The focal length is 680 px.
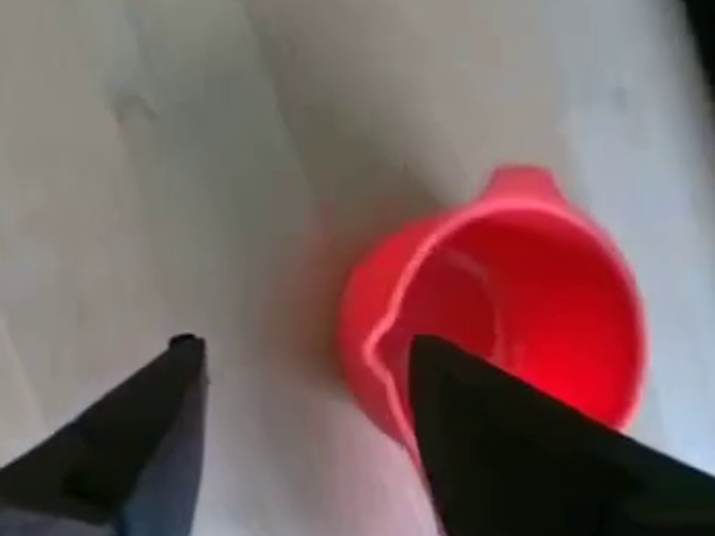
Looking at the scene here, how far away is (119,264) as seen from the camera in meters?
0.177

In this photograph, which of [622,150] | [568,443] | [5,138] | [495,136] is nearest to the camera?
[568,443]

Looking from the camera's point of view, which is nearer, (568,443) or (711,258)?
(568,443)

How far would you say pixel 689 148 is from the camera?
257mm

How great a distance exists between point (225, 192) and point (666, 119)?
160 millimetres

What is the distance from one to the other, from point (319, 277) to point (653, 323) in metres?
0.122

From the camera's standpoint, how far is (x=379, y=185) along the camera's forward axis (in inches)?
8.22

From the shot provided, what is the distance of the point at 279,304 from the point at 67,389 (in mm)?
64

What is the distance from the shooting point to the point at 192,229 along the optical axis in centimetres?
18.5

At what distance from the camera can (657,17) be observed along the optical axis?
0.829 feet

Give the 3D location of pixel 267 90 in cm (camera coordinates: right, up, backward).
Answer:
(-2.7, 5.2, -19.4)

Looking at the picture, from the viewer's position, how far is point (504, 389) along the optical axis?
88 millimetres

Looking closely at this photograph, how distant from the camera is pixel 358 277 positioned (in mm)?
197

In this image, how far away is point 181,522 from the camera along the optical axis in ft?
0.273

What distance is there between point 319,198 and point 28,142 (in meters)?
0.084

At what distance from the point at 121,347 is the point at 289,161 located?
0.072m

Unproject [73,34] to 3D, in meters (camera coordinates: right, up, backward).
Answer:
(-0.077, 0.064, -0.171)

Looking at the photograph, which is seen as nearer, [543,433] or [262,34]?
[543,433]

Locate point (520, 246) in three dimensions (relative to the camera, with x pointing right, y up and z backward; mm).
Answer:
(43, 6, -195)

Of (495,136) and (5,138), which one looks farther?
(495,136)

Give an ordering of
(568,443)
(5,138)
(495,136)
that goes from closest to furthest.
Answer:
(568,443)
(5,138)
(495,136)

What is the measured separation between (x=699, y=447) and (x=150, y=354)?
0.193m

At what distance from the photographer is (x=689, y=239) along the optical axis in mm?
257
